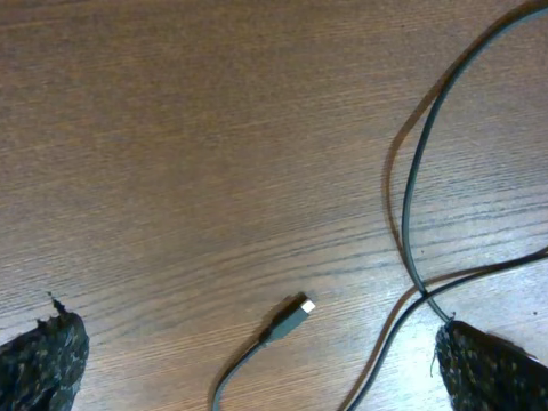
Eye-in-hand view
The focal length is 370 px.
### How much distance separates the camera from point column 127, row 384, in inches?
It's about 8.8 inches away.

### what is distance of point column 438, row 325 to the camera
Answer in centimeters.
Somewhere near 25.4 centimeters.

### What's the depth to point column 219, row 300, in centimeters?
Around 21.9 centimeters.

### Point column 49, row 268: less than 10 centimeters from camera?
no

